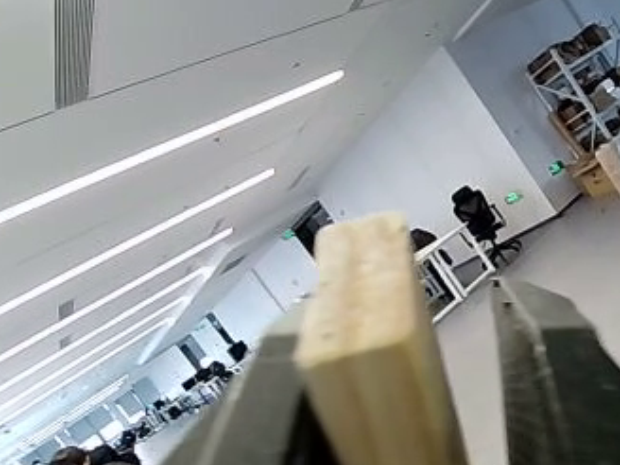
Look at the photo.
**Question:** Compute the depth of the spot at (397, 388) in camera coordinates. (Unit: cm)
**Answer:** 6.2cm

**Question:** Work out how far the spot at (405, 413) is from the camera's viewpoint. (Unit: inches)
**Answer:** 2.5in

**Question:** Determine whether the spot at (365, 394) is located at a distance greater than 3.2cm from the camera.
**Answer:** yes

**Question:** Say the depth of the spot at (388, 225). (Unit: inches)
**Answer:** 3.4in

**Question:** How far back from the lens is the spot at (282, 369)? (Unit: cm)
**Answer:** 6.8cm

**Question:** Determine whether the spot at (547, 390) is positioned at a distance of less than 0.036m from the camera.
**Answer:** no

